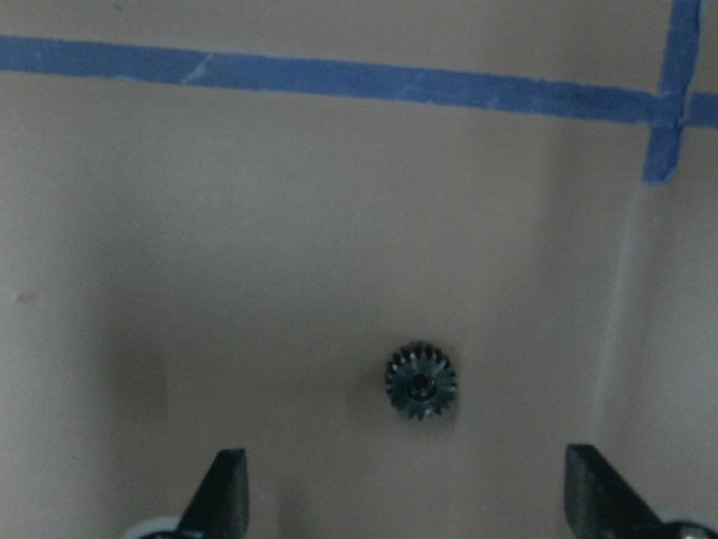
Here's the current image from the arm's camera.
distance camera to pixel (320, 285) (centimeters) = 16.4
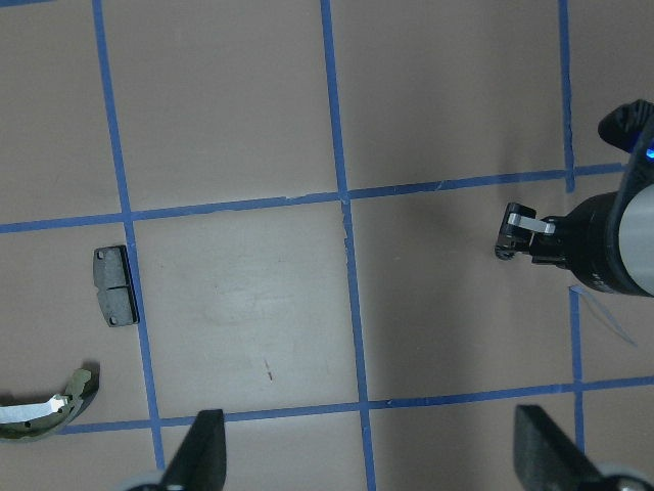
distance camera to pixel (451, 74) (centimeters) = 49.8
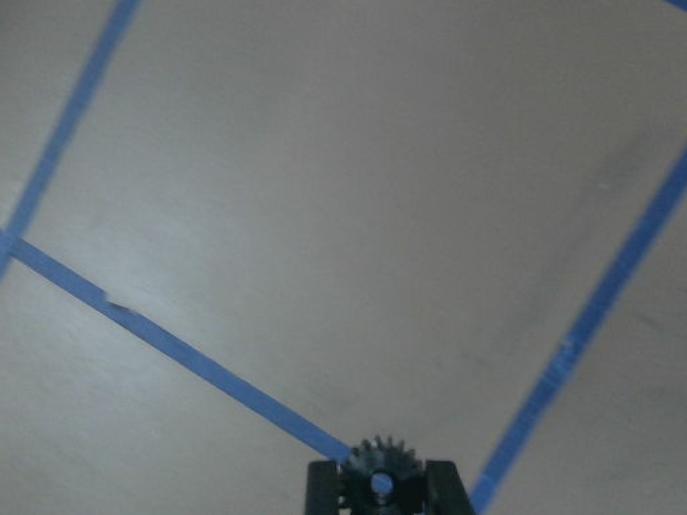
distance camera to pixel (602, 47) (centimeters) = 26.1
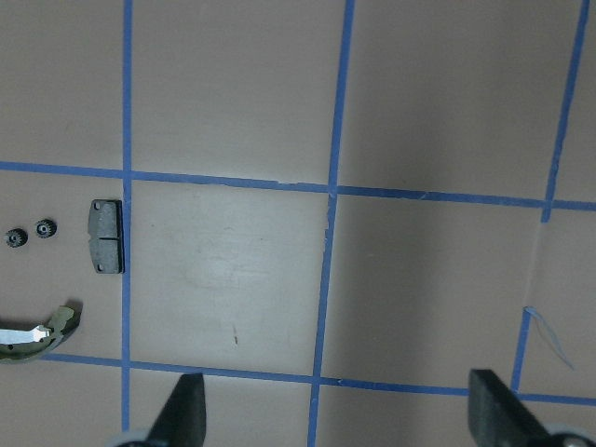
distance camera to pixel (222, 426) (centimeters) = 55.7
